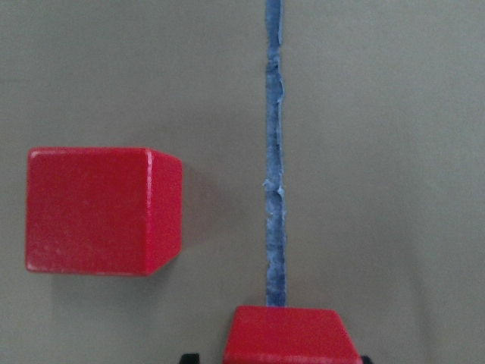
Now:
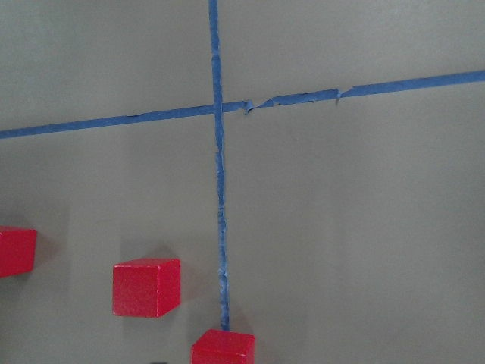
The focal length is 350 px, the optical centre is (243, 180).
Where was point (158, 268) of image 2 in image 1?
[148, 155]
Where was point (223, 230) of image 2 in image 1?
[278, 101]
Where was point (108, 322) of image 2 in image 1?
[20, 292]
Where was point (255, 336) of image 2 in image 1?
[338, 313]
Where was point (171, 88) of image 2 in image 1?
out of view
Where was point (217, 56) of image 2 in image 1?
out of view
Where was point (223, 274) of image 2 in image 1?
[276, 190]
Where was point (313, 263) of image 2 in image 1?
[464, 168]
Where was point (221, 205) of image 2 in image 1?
[275, 51]
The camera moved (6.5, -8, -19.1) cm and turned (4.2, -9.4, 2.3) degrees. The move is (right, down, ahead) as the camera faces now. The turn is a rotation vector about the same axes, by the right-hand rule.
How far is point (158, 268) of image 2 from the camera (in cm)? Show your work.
Same point in image 1: (148, 155)
Lens distortion: small
With the camera's turn undone = (148, 155) rotated by (-4.2, 9.4, -2.3) degrees = (207, 184)
Parallax in y = 184 - 268 = -84 px
Pixels from centre = 184 - 180 = 4 px
Depth = (focal length * move down - pixels from centre * move ahead) / parallax = (350 * (-8) - 4 * (-19.1)) / (-84) = (-2800 - (-76.4)) / (-84) = -2723.6 / (-84) = 32.4 cm
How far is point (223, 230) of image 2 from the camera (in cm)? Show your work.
Same point in image 1: (278, 101)
Lens distortion: small
With the camera's turn undone = (278, 101) rotated by (-4.2, 9.4, -2.3) degrees = (334, 123)
Parallax in x = 334 - 223 = 111 px
Pixels from centre = 334 - 243 = 91 px
Depth = (focal length * move right - pixels from centre * move ahead) / parallax = (350 * 6.5 - 91 * (-19.1)) / 111 = (2275 - (-1738.1)) / 111 = 4013.1 / 111 = 36.2 cm
